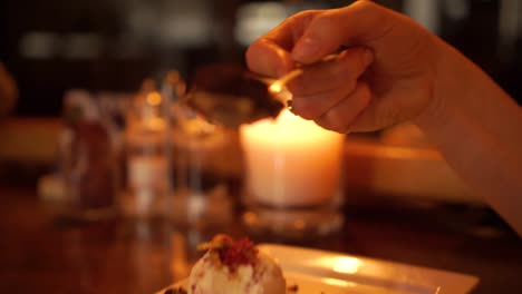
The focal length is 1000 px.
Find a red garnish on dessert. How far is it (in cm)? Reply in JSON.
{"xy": [232, 251], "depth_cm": 63.2}
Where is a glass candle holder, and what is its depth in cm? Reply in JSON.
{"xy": [292, 176], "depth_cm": 81.2}
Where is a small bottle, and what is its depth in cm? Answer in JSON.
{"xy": [147, 155], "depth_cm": 89.5}
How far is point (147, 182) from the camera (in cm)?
88.2
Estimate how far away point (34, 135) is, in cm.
110.8
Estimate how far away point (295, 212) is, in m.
0.818
